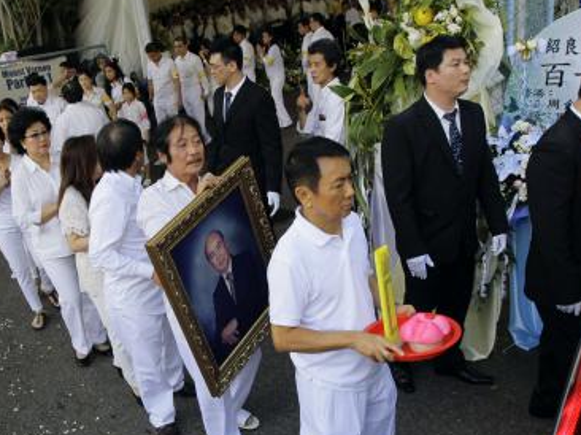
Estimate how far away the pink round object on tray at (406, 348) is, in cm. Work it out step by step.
Edge pixels: (367, 332), (458, 324)
True size ≈ 29.2 cm
Apparent size = √((458 - 367)² + (332 - 324)²) = 91 px
Focal length ≈ 640 px
Depth = focal length · true size / apparent size = 640 · 29.2 / 91 = 205.4 cm
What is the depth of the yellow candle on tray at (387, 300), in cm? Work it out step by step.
Edge pixels: (380, 245), (391, 342)
True size ≈ 29.4 cm
Apparent size = √((391 - 380)² + (342 - 245)²) = 98 px
Depth = focal length · true size / apparent size = 640 · 29.4 / 98 = 192.0 cm
